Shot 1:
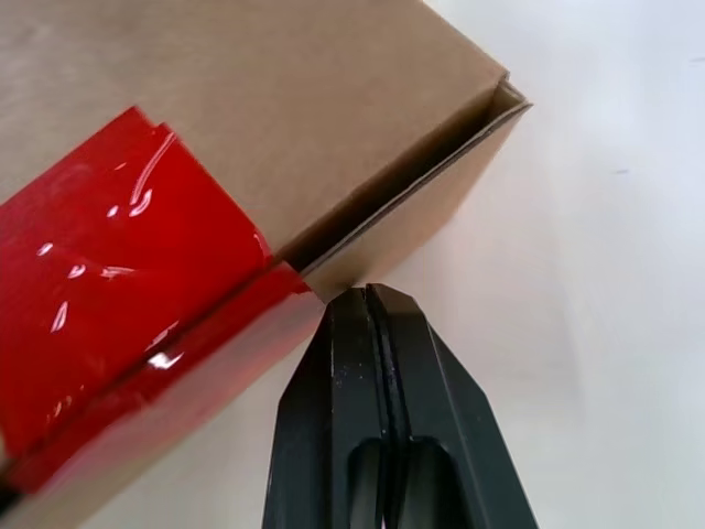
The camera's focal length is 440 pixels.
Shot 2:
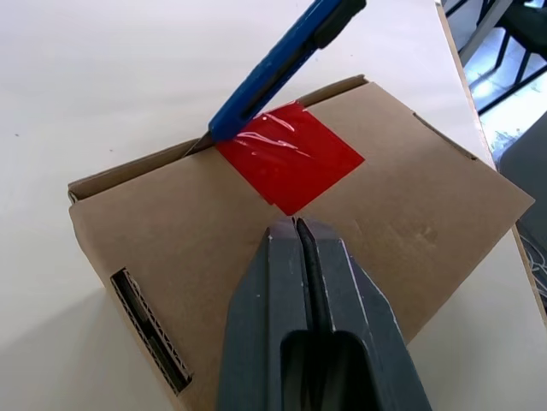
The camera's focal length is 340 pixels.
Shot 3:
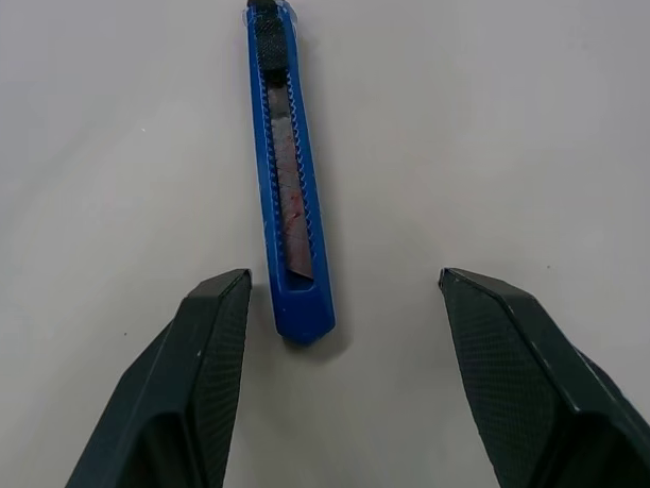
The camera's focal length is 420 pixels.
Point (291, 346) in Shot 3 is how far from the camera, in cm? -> 10.5 centimetres
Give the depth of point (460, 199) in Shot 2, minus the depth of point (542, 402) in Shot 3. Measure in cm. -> 7.1 centimetres
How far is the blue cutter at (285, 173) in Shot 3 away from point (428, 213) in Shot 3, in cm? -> 4.0 centimetres
